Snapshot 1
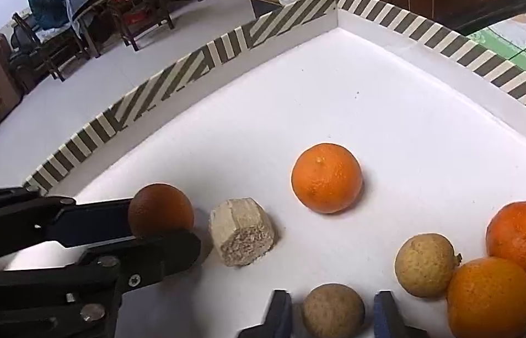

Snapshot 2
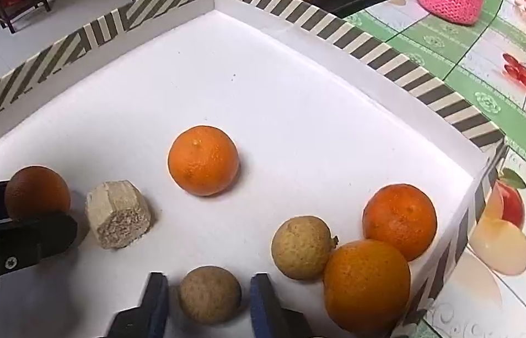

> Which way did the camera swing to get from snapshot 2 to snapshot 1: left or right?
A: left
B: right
A
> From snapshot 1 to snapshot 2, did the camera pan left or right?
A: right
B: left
A
